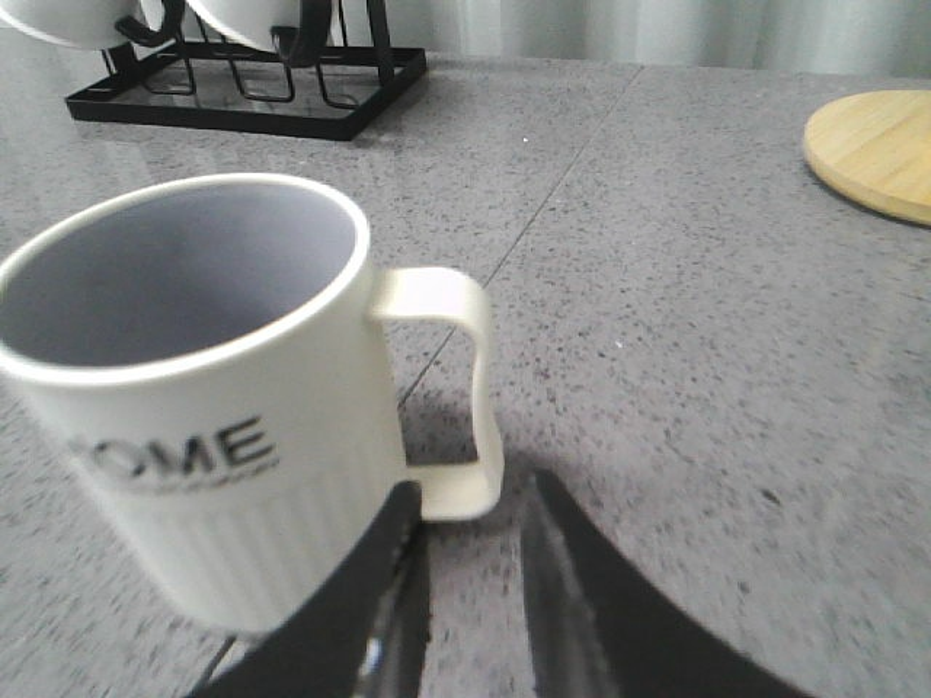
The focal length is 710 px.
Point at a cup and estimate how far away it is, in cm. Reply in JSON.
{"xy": [192, 338], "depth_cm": 18.8}
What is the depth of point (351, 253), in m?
0.15
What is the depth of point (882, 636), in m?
0.17
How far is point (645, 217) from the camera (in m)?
0.34
